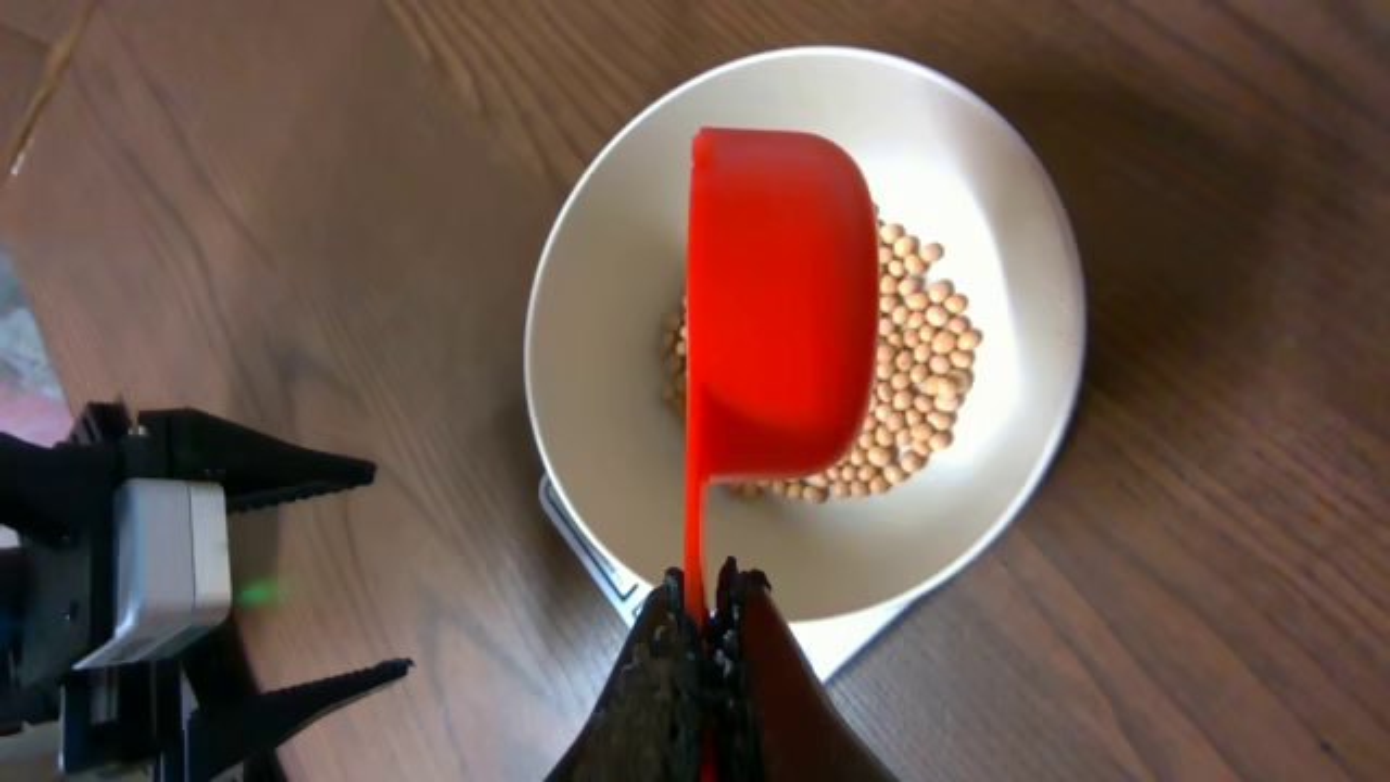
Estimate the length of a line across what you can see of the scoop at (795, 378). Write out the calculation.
Actual size ≈ 2.6 cm
Opposite edges: (686, 377), (871, 379)
Size in the image = √((871 − 686)² + (379 − 377)²) = 185 px
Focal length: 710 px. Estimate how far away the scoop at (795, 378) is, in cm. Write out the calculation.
Depth = focal length × actual size ÷ size in the image = 710 × 2.6 ÷ 185 = 10.0 cm
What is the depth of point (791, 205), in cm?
9.8
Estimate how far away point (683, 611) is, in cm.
8.8
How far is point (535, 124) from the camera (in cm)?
38.5
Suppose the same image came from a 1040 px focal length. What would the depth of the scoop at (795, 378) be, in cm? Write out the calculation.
Depth = focal length × actual size ÷ size in the image = 1040 × 2.6 ÷ 185 = 14.6 cm
